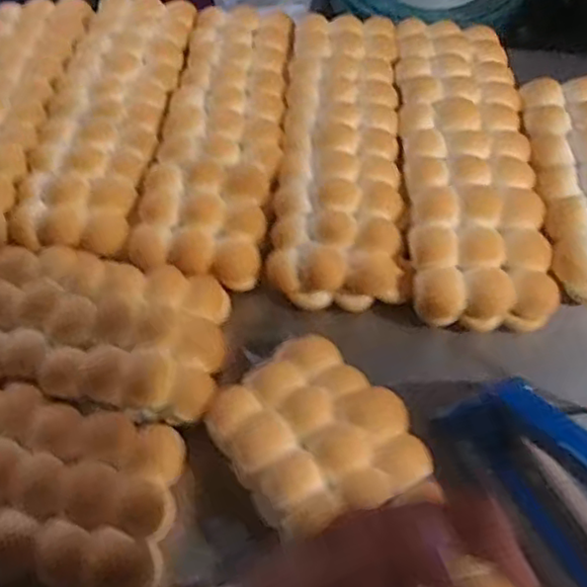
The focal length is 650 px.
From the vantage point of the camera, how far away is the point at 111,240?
0.693 meters

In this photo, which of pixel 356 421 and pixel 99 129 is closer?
pixel 356 421

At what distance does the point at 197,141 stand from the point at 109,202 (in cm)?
12.3

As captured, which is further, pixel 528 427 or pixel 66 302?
pixel 66 302

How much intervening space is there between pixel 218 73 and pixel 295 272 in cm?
29.1

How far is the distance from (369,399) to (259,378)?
0.341 ft

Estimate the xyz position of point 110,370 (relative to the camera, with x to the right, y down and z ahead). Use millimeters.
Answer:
(-174, 66, 612)

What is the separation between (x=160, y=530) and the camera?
1.911 feet

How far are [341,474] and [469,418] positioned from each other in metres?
0.132

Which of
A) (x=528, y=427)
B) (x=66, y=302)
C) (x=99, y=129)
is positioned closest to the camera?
(x=528, y=427)

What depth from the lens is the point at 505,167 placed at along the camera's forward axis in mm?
720

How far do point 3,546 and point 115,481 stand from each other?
9.6 cm

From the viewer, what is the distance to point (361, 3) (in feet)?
4.637

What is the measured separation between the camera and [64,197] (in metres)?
0.688

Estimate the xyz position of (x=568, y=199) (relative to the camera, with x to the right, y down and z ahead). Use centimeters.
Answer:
(28.8, -10.6, 69.5)

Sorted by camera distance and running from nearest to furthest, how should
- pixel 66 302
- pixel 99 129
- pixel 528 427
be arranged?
pixel 528 427 → pixel 66 302 → pixel 99 129

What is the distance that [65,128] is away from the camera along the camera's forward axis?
2.411 ft

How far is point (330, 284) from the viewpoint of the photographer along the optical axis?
0.675 meters

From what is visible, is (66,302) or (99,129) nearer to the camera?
(66,302)

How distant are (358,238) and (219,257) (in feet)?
0.480

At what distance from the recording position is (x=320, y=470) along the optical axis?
1.864 feet

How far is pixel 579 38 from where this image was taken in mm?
1591

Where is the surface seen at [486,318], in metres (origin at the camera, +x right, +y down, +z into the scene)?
(0.191, 0.018, 0.678)
